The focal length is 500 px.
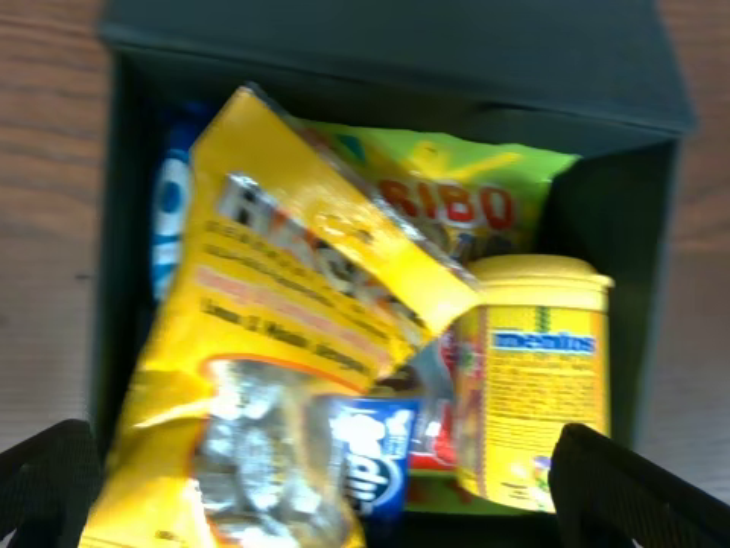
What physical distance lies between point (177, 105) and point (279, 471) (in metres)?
0.136

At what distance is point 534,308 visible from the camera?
18.5 centimetres

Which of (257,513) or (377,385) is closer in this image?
(257,513)

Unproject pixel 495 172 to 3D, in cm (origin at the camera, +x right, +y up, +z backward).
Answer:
(5.7, 4.5, -22.6)

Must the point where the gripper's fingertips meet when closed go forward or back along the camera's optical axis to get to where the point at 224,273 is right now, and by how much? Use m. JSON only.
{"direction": "forward", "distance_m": 0.055}

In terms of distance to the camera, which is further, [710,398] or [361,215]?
[710,398]

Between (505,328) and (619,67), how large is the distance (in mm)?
100

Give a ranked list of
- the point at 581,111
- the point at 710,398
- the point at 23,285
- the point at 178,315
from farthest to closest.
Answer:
the point at 710,398
the point at 23,285
the point at 581,111
the point at 178,315

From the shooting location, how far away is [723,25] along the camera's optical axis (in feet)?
0.925

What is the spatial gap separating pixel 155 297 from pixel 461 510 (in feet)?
0.535

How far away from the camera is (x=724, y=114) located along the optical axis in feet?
0.941

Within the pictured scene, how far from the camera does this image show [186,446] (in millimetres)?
158

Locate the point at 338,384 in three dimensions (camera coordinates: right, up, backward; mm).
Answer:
(-9, -36, -164)

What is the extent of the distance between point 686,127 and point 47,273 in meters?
0.258

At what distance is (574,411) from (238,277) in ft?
0.416

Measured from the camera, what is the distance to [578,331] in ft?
0.608

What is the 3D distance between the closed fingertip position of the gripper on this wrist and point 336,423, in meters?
0.078

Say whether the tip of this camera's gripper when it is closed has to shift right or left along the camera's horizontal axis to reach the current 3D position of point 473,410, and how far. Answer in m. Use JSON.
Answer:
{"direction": "right", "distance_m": 0.050}

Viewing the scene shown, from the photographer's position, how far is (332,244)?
16.7cm

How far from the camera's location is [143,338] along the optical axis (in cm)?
18.0

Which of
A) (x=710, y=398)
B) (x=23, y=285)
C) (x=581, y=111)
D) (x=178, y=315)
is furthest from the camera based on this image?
(x=710, y=398)

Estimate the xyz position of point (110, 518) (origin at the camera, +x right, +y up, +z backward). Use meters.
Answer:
(-0.077, -0.074, -0.141)

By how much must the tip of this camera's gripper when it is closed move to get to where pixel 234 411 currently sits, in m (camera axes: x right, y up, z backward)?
(-0.034, -0.012, -0.067)

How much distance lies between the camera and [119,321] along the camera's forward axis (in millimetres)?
160

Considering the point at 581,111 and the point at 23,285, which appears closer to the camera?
the point at 581,111

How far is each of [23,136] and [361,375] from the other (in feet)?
0.572

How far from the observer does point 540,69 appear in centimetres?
17.1
